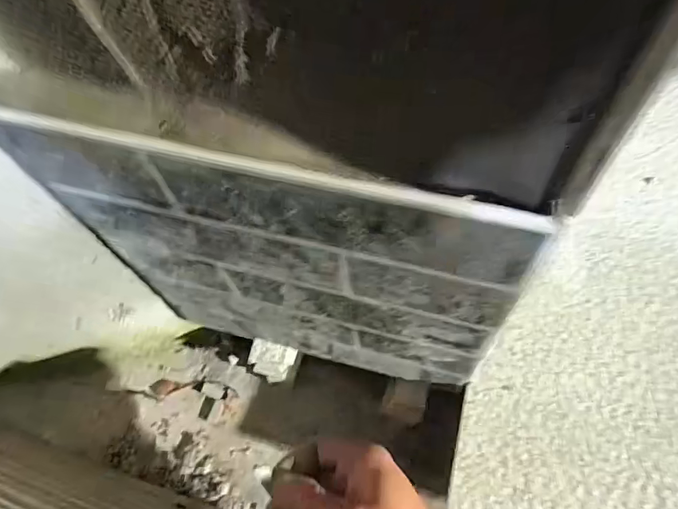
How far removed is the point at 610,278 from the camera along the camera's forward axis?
447 millimetres

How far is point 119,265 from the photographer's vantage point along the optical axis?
396mm

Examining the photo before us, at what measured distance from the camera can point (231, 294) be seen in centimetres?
37.3

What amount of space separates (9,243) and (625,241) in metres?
0.67

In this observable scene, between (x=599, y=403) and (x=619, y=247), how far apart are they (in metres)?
0.18

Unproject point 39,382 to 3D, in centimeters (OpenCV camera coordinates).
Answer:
(-35.5, 15.3, 55.8)

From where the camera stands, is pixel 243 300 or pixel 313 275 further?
pixel 243 300

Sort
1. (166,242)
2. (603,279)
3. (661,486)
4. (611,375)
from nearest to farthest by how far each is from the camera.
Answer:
(166,242) → (661,486) → (611,375) → (603,279)

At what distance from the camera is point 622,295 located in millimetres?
436

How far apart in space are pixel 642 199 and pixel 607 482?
314 millimetres

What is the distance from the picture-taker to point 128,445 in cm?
50.5

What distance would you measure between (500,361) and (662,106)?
424mm

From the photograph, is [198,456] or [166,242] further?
[198,456]

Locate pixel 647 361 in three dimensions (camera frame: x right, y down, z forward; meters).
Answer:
(0.294, 0.102, 0.400)

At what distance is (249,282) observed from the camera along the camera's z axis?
13.43 inches

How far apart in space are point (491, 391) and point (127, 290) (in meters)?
0.35

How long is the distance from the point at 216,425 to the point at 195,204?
341 mm

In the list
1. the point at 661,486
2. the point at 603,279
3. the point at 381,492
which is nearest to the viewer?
the point at 381,492

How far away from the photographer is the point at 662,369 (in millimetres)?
396

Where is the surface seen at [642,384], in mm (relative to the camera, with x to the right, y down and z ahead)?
(281, 121, 391)

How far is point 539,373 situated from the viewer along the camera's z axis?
404 millimetres

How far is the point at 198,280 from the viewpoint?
36.8cm

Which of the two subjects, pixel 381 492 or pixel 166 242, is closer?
pixel 381 492
